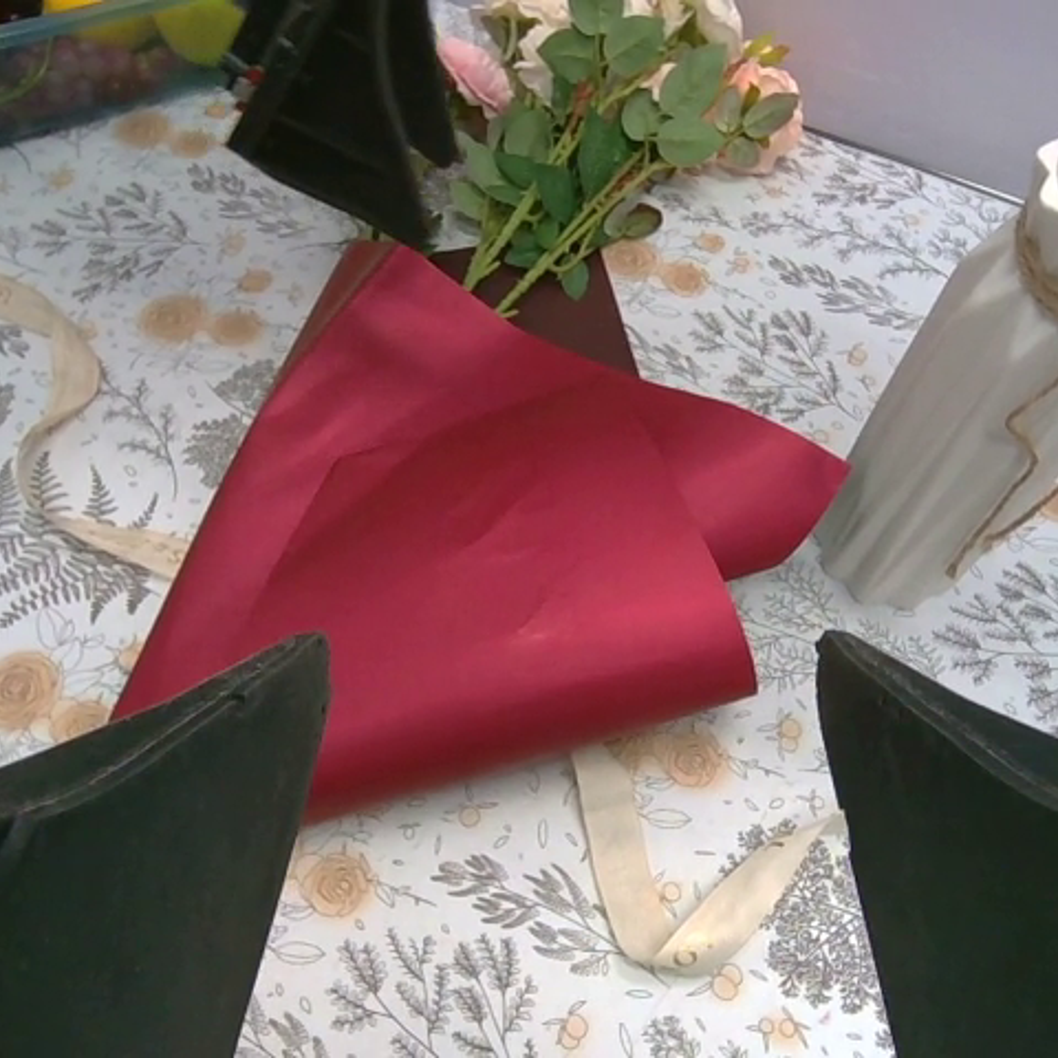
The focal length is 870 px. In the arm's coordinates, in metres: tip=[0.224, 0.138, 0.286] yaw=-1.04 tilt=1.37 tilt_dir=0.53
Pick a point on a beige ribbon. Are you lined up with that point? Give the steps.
Beige ribbon: pixel (697, 946)
Spot straight below the gripper: (559, 871)
Gap right in the picture ≈ 0.059 m
Gap up in the picture ≈ -0.031 m
Picture right, in the arm's axes = (cos(yaw), sin(yaw)) = (cos(-1.04), sin(-1.04)) = (0.506, -0.862)
Picture up, in the arm's axes = (-sin(yaw), cos(yaw)) = (0.862, 0.506)
Move = gap right × picture right + gap up × picture up = 0.059 × (0.506, -0.862) + (-0.031) × (0.862, 0.506) = (0.003, -0.067) m
Goal = tip + move = (0.224, 0.138) + (0.003, -0.067) = (0.227, 0.071) m
Distance to move = √(0.003² + (-0.067)²) = 0.067 m
Lined up (within 0.02 m)? 0.067 ≥ 0.02, so no
